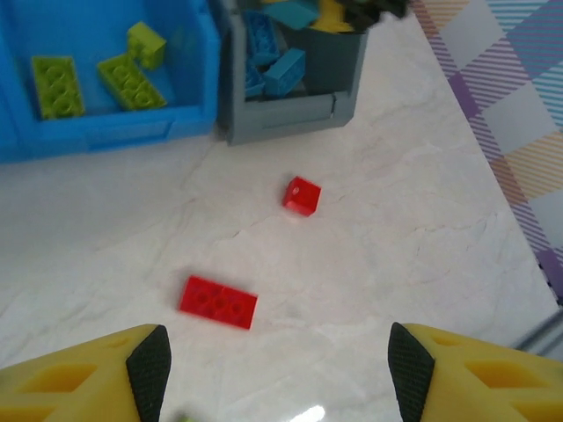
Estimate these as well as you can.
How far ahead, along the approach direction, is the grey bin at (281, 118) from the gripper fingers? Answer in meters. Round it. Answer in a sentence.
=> Along the tool axis, the grey bin at (281, 118) sits beyond the tool tip by 0.29 m.
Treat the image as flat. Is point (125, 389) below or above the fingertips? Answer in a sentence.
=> In the image, point (125, 389) is below the fingertips.
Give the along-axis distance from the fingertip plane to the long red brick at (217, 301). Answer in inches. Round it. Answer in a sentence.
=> The fingertips would draw level with the long red brick at (217, 301) after a forward move of 7 in.
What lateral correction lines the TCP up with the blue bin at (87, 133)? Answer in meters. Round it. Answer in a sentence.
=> The TCP must translate sideways to align with the blue bin at (87, 133), by 0.15 m to the left.
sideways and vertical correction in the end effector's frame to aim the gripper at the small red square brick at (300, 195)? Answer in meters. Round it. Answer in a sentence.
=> Move the gripper 0.03 m to the right and 0.07 m down.
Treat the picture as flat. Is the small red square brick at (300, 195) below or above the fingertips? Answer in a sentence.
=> The small red square brick at (300, 195) appears above the fingertips in the picture.
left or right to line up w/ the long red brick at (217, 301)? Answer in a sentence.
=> To line up with the long red brick at (217, 301), the gripper must shift left.
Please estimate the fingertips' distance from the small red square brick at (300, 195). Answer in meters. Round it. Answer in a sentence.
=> The distance separating the small red square brick at (300, 195) from the fingertips is 0.28 m.
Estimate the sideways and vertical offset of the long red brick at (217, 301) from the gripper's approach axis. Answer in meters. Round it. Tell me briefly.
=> Shift 0.05 m to the left and 0.13 m down.
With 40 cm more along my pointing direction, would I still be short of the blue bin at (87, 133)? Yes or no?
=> No.
